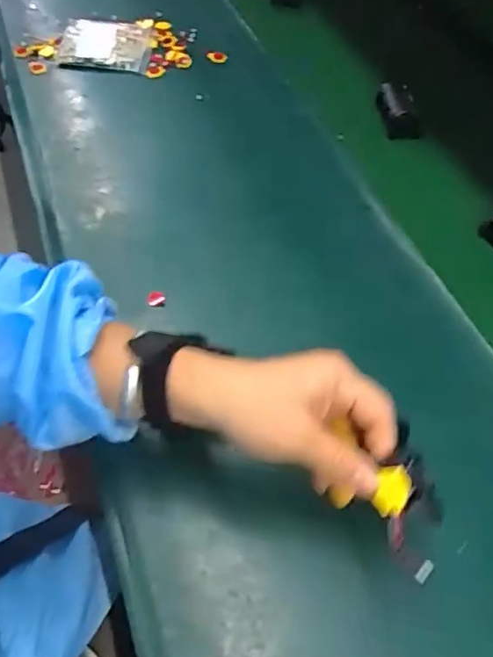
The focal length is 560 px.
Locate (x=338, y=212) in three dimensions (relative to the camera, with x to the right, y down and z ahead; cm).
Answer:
(9.7, -12.3, 58.3)

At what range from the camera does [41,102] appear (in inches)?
27.78

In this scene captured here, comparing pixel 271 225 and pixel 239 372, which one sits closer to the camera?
pixel 239 372

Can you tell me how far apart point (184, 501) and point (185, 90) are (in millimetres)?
537

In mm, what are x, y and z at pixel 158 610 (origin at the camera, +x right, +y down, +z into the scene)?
(-61, 191, 398)

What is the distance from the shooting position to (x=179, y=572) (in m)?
0.410

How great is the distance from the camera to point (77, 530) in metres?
0.580

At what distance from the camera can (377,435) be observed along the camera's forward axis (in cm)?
34.8

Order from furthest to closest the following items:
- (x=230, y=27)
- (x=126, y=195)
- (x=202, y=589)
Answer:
(x=230, y=27) > (x=126, y=195) > (x=202, y=589)

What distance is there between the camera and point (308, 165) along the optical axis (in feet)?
2.051

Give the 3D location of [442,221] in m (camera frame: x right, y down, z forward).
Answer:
(0.212, -0.117, 0.608)

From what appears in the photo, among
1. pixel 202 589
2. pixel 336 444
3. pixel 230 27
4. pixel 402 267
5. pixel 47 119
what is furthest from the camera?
pixel 230 27

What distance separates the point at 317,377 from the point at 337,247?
0.257m

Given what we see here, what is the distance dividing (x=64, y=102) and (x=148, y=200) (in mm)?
230

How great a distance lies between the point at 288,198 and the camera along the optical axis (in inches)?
23.44

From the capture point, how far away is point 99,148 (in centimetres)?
66.8

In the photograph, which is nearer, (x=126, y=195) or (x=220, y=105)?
(x=126, y=195)

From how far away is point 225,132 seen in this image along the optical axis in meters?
0.686

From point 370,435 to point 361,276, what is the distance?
23.7 centimetres

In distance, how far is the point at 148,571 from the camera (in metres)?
0.409

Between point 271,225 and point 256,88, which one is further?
point 256,88

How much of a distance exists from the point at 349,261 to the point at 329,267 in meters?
0.021

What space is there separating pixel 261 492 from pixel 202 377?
0.484 ft
